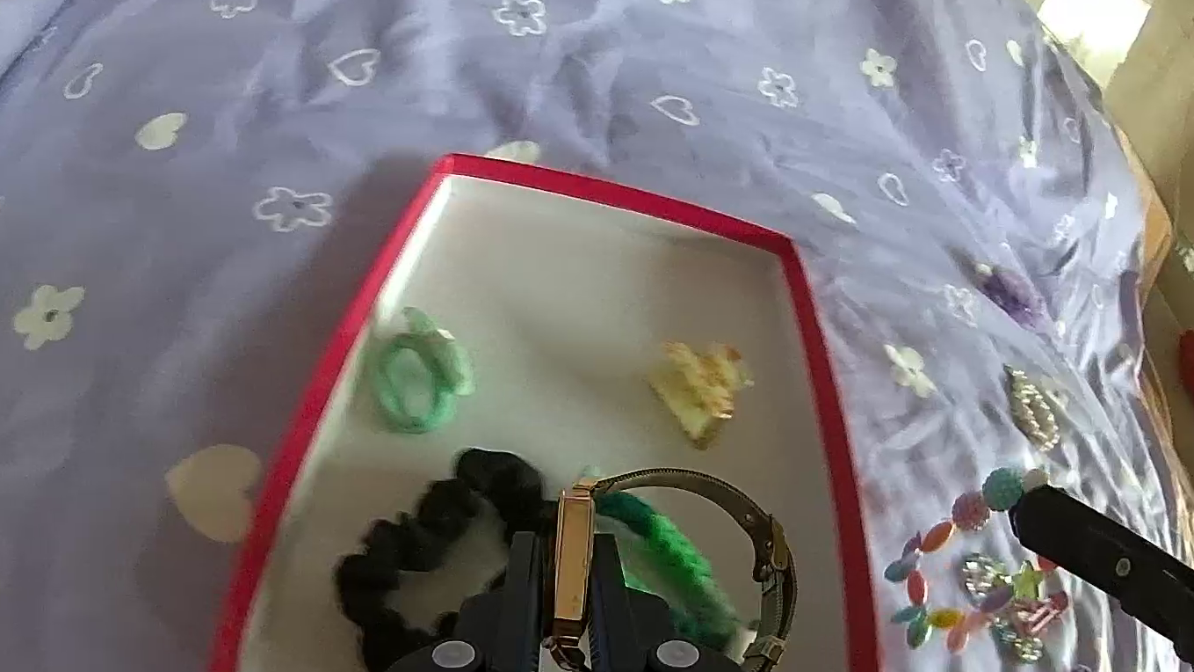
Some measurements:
Question: Nudge the black scrunchie @ (411, 538) a little rightward in the picture: are the yellow clip @ (701, 384) and the black scrunchie @ (411, 538) then further apart or closer together?
[1] further apart
[2] closer together
Answer: 2

Question: After trading the spots of the yellow clip @ (701, 384) and the black scrunchie @ (411, 538), which way would the black scrunchie @ (411, 538) have moved in the picture, right or left?
[1] left
[2] right
Answer: 2

Question: Towing the yellow clip @ (701, 384) and the gold wristwatch @ (575, 565) away from the lens together, is the yellow clip @ (701, 384) the trailing one?
[1] no
[2] yes
Answer: 1

